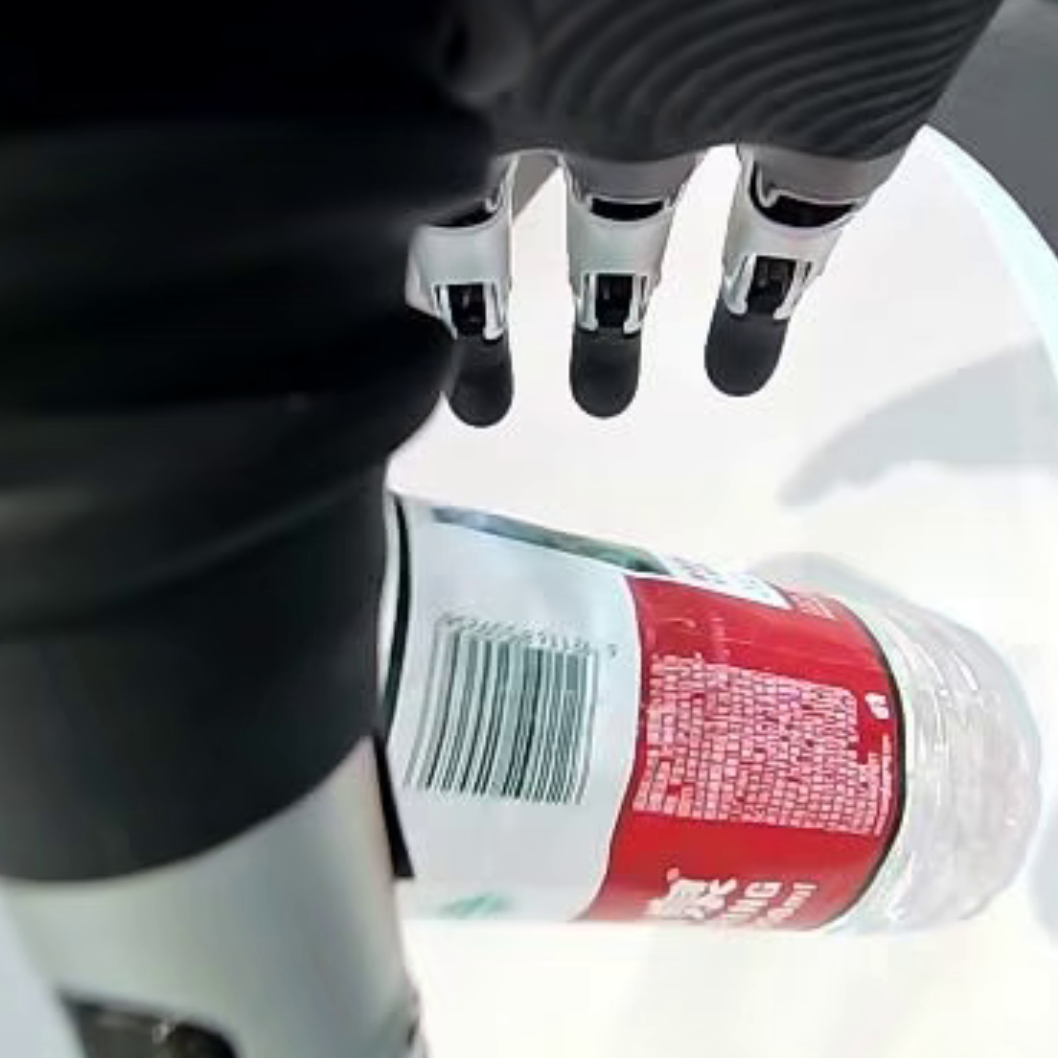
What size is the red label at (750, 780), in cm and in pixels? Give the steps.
True size ~ 5.5 cm
Edges: (735, 925), (769, 608)
Size in pixels = sqrt((769 - 735)**2 + (925 - 608)**2) = 319 px
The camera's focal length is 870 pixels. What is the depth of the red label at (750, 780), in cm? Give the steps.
Distance = focal length * true size / size in pixels = 870 * 5.5 / 319 = 15.0 cm
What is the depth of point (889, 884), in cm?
16.0
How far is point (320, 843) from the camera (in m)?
0.072
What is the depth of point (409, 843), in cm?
12.8
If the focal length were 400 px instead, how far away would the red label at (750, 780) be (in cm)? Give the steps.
Distance = focal length * true size / size in pixels = 400 * 5.5 / 319 = 6.9 cm
